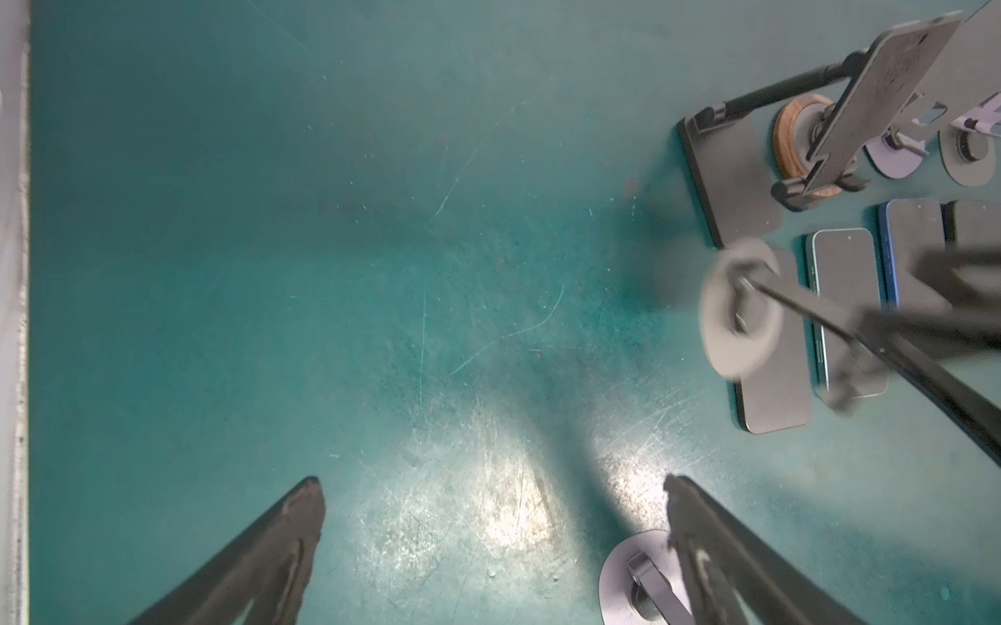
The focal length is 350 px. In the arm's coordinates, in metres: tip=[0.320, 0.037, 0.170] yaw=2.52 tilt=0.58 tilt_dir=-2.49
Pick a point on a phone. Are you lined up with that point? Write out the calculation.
Phone: pixel (839, 250)
Where the gripper would land: (448, 401)
Offset right in the picture: about 0.363 m
Offset up in the picture: about 0.116 m
Picture right, in the arm's axes = (cos(yaw), sin(yaw)) = (cos(2.52), sin(2.52)) = (-0.813, 0.582)
Picture up, in the arm's axes = (-sin(yaw), cos(yaw)) = (-0.582, -0.813)
Move = offset right * picture right + offset up * picture up = 0.363 * (-0.813, 0.582) + 0.116 * (-0.582, -0.813) = (-0.363, 0.117) m
New position = tip + move = (0.320, 0.037) + (-0.363, 0.117) = (-0.043, 0.154) m
Distance to move = sqrt((-0.363)^2 + 0.117^2) = 0.381 m
Lined up (within 0.02 m)? 0.381 >= 0.02, so no
